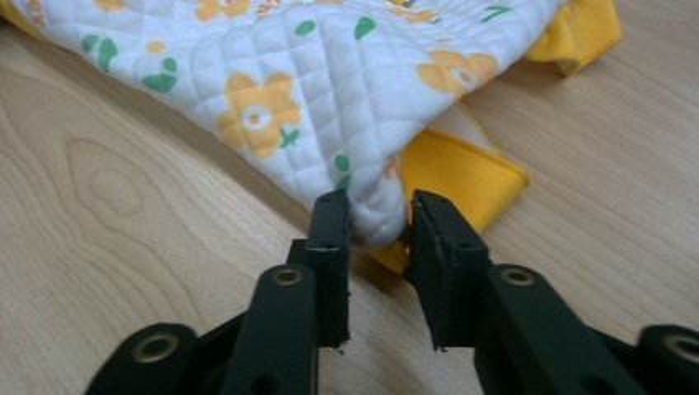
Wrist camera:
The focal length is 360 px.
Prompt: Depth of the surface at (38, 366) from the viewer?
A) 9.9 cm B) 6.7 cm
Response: A) 9.9 cm

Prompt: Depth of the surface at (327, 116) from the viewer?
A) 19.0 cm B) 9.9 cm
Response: B) 9.9 cm

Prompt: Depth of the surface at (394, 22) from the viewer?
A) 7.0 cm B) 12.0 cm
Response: B) 12.0 cm

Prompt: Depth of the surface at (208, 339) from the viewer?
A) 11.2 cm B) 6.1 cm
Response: B) 6.1 cm

